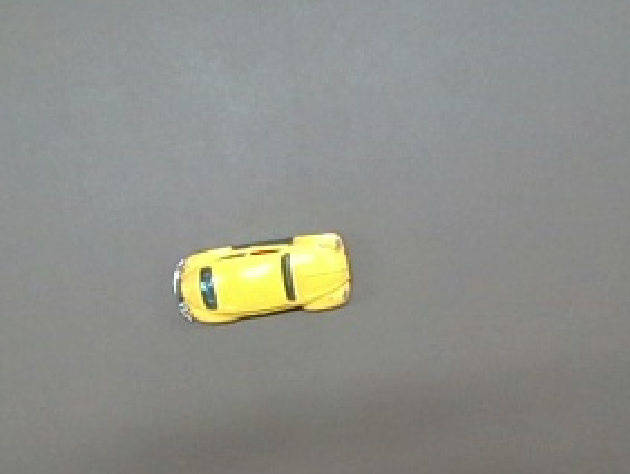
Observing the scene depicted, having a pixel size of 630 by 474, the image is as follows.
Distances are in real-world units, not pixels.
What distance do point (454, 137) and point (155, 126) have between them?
191 millimetres

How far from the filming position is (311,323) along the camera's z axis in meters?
0.563

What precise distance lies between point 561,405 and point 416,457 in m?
0.101

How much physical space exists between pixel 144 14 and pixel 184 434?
271mm

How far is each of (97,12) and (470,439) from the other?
0.365 m

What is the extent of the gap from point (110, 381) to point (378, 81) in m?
0.260

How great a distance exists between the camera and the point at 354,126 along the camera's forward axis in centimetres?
56.1

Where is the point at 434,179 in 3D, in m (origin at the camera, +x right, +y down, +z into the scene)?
(0.076, -0.036, 0.563)

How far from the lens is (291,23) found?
0.559 meters

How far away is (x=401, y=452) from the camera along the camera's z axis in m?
0.565

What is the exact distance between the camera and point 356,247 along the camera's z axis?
56.3 cm

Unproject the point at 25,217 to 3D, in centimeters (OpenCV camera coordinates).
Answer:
(-18.7, -1.2, 55.7)

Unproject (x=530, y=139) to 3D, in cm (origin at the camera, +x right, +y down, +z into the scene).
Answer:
(13.7, -6.1, 56.4)

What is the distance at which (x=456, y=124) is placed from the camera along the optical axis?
0.562 metres

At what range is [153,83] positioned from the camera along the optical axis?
0.557 metres

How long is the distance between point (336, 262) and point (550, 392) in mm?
168

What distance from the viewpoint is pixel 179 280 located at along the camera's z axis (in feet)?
1.805

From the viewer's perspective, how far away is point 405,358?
56.4 centimetres
